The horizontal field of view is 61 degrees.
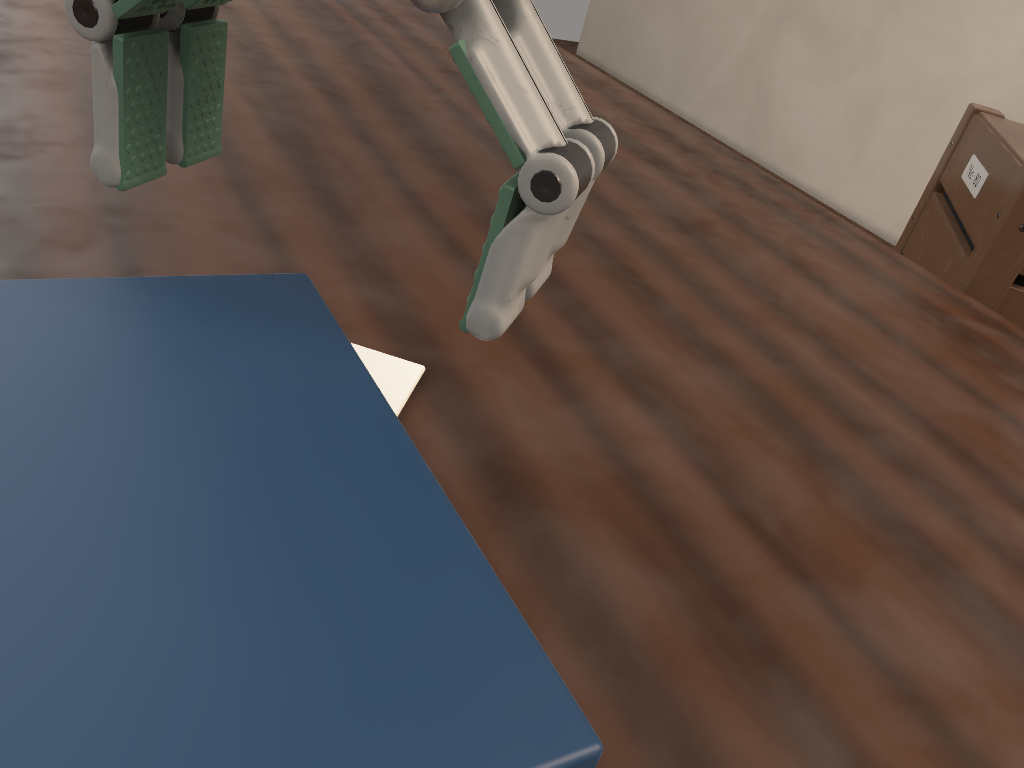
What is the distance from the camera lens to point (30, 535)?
0.542 ft

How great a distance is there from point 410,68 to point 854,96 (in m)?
3.127

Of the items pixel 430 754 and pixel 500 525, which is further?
pixel 500 525

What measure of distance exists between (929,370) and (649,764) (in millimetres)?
336

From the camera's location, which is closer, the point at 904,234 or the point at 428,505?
the point at 428,505

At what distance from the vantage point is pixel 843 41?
3.412m

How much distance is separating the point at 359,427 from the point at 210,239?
0.757 ft

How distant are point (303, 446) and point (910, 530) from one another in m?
0.254

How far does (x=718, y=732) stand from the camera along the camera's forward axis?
24.0 cm

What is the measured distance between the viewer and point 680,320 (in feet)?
1.493

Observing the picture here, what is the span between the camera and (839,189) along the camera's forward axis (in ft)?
11.445

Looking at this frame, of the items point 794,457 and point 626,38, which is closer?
point 794,457

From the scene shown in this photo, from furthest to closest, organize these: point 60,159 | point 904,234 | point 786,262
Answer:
point 904,234
point 786,262
point 60,159

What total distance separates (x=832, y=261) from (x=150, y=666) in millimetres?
541

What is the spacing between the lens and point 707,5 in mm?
4012

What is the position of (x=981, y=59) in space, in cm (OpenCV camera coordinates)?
(161.0, -111.3, 295.7)

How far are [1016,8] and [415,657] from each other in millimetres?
3419

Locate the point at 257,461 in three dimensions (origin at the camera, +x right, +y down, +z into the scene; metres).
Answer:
(-0.058, 0.018, 0.198)

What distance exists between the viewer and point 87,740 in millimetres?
135

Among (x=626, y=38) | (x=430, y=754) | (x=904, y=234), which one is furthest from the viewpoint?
(x=626, y=38)

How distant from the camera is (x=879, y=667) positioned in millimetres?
276

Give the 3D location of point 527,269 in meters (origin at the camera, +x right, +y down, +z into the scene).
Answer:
(0.004, -0.031, 0.237)

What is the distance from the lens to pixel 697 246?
1.814 feet
